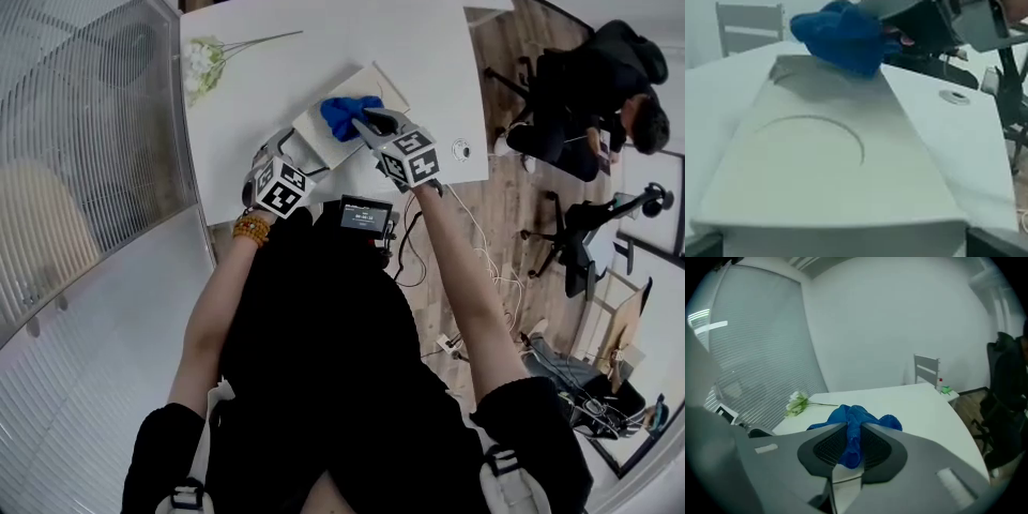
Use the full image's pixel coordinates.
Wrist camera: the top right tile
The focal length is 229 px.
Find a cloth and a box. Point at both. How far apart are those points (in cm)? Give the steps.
Cloth: at (843, 37), depth: about 23.1 cm
Box: at (832, 171), depth: about 13.1 cm
Gap in the image plane: about 11.5 cm
Depth gap = 23.1 - 13.1 = 10.0 cm
Total distance = sqrt(gap in the image plane^2 + depth gap^2) = sqrt(11.5^2 + 10.0^2) = 15.2 cm
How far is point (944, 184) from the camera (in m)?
0.126
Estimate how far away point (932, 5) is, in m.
0.212
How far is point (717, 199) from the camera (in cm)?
10.4
